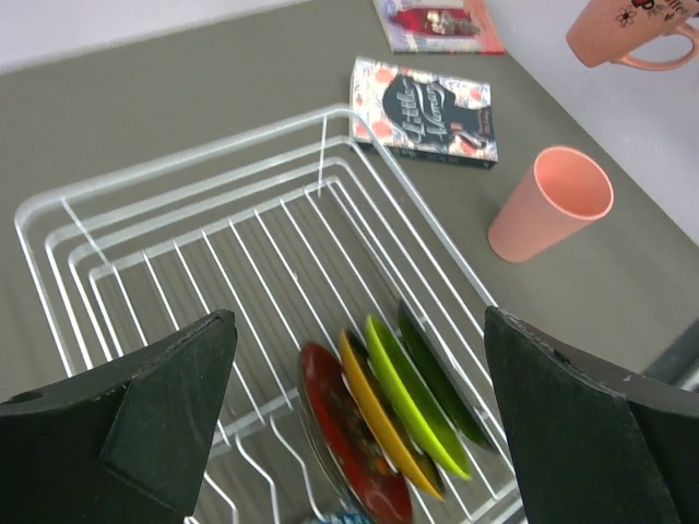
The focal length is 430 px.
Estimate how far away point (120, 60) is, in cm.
54.3
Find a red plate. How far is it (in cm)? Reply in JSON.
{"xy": [379, 488], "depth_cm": 31.2}
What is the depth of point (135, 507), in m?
0.086
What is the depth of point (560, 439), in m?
0.090
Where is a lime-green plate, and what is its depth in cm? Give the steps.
Position in the image: (411, 399)
Edge pixels: (366, 327), (458, 475)
Size in pixels = sqrt((458 - 366)^2 + (475 - 327)^2) = 174 px
Real size: about 12.4 cm
Distance = focal length * real size / size in pixels = 430 * 12.4 / 174 = 30.6 cm
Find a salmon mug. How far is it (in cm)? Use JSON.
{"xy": [609, 27], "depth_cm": 35.7}
